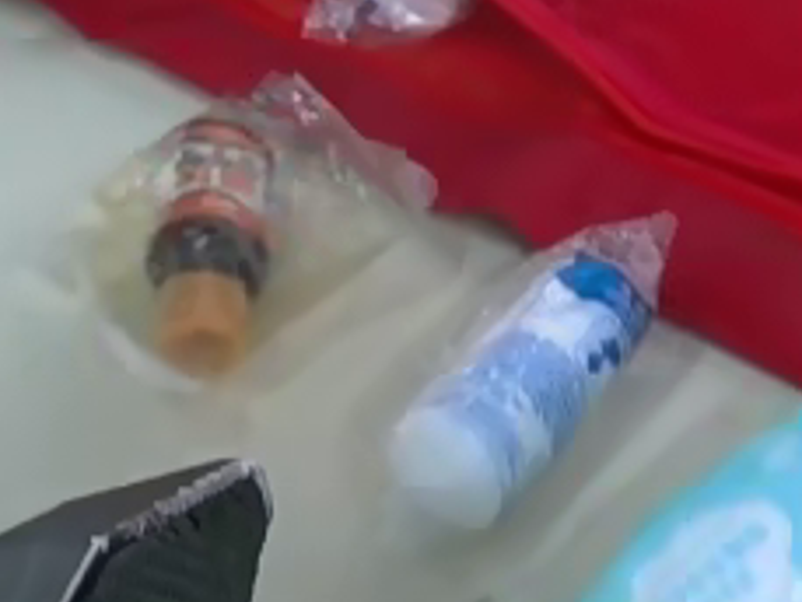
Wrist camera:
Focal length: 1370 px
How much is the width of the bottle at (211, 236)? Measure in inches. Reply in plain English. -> The bottle at (211, 236) is approximately 1.0 in in width.
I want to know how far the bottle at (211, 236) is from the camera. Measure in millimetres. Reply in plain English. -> From where the picture was taken, the bottle at (211, 236) is about 297 mm away.
